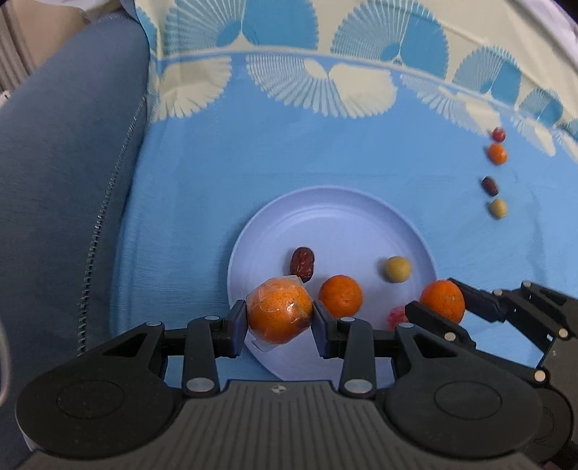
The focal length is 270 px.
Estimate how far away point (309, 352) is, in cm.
21.2
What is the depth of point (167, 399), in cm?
5.1
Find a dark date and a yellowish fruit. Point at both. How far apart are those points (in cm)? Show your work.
Dark date: pixel (303, 258), depth: about 23.5 cm
Yellowish fruit: pixel (398, 268), depth: about 23.8 cm
Difference across the image: about 9.2 cm
Depth difference = 23.8 - 23.5 = 0.3 cm
Total distance = sqrt(difference across the image^2 + depth difference^2) = sqrt(9.2^2 + 0.3^2) = 9.2 cm
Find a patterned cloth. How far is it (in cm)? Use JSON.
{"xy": [384, 98], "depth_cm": 39.2}
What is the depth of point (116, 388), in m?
0.051
